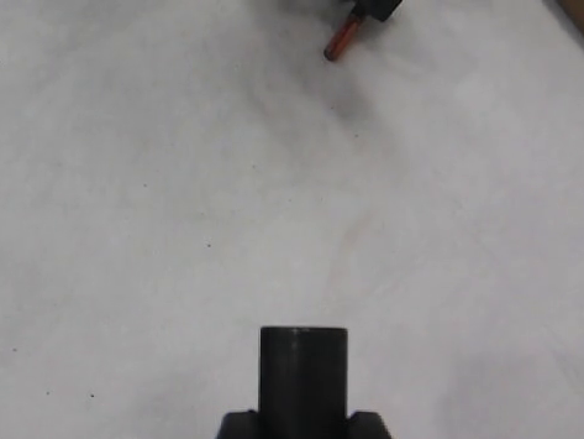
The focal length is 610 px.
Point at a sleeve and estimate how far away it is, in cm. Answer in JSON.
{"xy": [301, 416], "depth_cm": 11.1}
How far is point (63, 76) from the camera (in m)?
0.360
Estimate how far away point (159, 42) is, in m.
0.371
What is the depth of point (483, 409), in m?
0.367
